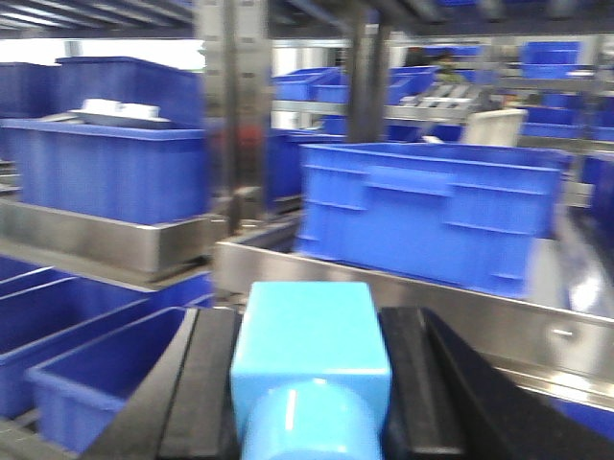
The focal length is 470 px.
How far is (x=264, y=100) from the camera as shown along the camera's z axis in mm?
749

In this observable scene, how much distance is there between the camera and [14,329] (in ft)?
3.839

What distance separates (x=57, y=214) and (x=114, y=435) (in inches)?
33.72

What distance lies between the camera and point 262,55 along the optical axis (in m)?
0.735

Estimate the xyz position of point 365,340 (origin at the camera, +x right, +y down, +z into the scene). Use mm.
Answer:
(12, 26, 97)

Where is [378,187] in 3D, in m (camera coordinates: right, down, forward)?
(0.096, -0.037, 0.628)

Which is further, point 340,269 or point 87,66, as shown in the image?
point 87,66

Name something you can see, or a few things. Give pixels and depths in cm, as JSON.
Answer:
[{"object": "light-blue block", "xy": [308, 369], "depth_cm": 8.8}]

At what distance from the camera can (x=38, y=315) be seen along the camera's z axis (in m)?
1.221

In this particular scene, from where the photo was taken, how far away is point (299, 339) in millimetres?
96

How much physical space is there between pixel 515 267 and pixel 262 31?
498 mm

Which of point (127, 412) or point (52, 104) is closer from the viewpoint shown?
point (127, 412)

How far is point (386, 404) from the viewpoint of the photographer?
3.49 inches

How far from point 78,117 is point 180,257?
0.322 m

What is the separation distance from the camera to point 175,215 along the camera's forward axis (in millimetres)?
783

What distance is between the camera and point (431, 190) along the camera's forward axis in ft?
1.932

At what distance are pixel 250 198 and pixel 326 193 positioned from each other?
17.7 centimetres

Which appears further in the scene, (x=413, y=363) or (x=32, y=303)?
(x=32, y=303)
